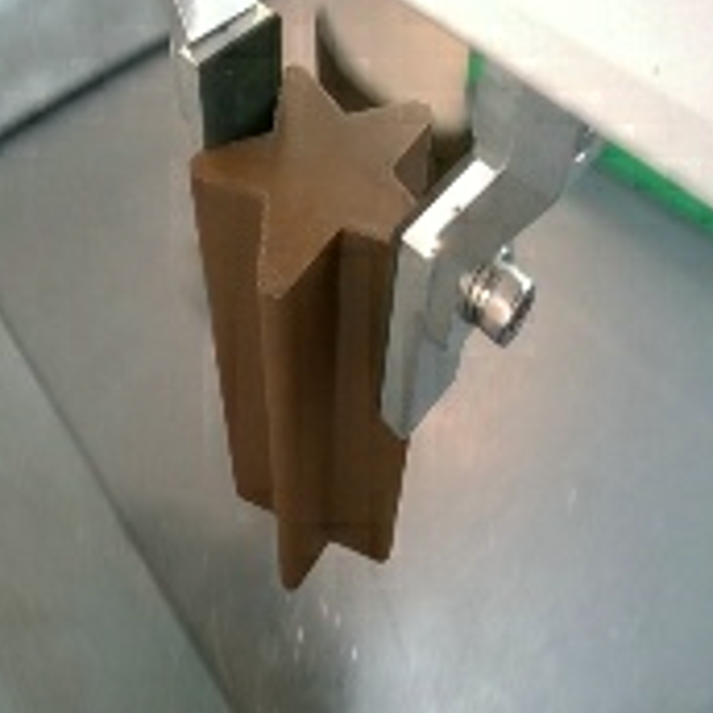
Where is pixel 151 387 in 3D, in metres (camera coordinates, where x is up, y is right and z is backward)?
(-0.013, -0.114, -0.349)

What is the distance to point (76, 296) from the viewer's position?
0.384m

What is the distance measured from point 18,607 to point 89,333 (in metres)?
0.171

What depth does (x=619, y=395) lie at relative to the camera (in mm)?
351

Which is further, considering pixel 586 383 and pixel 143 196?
pixel 143 196

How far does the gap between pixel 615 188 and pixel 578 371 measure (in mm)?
123

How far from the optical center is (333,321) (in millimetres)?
134

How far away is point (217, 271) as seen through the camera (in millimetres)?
144

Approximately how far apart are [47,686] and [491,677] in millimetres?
177

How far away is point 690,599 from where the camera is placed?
294 mm

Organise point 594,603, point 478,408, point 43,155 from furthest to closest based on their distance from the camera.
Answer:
point 43,155
point 478,408
point 594,603

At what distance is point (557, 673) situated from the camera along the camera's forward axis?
0.275 meters

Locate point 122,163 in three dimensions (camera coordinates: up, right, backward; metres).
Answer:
(0.102, -0.166, -0.451)

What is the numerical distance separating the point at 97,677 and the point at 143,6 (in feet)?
1.400

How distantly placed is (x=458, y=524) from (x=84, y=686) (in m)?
0.175

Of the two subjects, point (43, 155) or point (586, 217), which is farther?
point (43, 155)

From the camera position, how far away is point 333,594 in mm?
291

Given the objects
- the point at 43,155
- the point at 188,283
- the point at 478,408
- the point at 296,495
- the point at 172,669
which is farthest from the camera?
the point at 43,155

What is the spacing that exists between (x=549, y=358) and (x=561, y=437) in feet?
0.129

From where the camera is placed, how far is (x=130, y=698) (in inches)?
8.84

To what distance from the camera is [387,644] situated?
0.917 ft

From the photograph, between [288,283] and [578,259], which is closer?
[288,283]

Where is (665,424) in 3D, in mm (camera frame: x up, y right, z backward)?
(-27, 155, -342)
